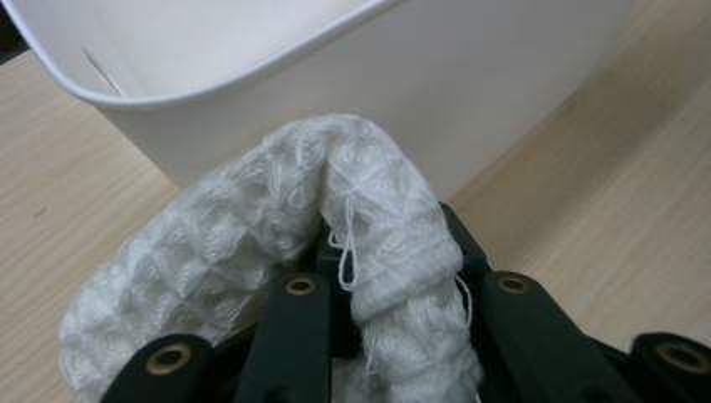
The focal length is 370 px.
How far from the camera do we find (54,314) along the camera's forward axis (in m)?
0.217

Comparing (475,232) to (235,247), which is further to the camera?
(475,232)

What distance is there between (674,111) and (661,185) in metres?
0.059

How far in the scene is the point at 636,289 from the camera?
18.4cm

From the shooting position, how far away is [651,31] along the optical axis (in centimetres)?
26.4

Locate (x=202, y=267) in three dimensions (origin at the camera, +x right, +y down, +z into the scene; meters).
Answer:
(-0.037, 0.016, 0.086)

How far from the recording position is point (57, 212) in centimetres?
25.4

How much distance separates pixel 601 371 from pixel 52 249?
30.3 cm

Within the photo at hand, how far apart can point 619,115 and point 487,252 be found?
13.3cm

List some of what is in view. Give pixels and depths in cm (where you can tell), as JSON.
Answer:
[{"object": "white tub", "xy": [352, 93]}, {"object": "white waffle-weave cloth", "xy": [391, 222], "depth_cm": 7.4}]

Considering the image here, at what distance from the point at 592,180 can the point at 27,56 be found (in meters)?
0.494

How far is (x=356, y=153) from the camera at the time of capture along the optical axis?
8.1cm

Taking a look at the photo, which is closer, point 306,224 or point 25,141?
point 306,224

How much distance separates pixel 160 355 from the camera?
60 mm

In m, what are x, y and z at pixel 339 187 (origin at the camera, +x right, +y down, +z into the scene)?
(-0.003, -0.003, 0.079)

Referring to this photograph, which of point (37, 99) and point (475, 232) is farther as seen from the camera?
point (37, 99)

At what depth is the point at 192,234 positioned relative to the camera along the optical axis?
8.5 centimetres

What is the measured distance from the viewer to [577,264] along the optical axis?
193 millimetres
